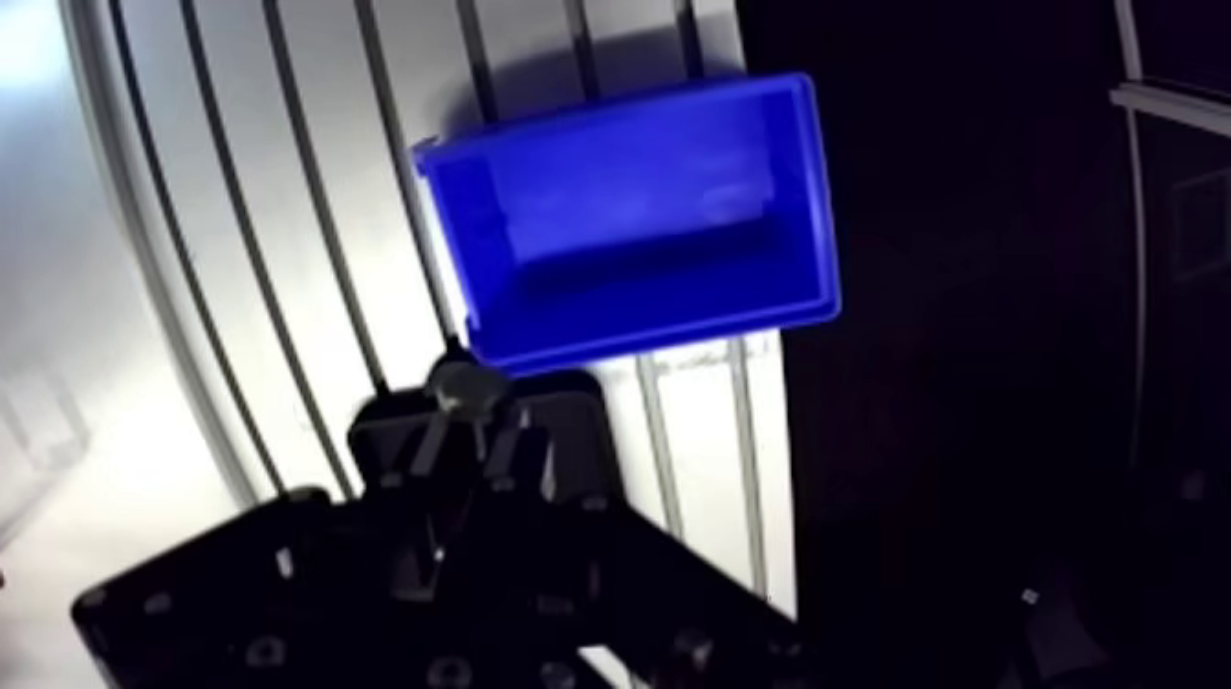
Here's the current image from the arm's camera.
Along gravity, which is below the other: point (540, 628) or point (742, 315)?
Point (742, 315)
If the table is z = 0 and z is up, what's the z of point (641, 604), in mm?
Approx. 262 millimeters
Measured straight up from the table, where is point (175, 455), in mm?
Approx. 0 millimeters
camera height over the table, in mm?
Approx. 345 millimeters
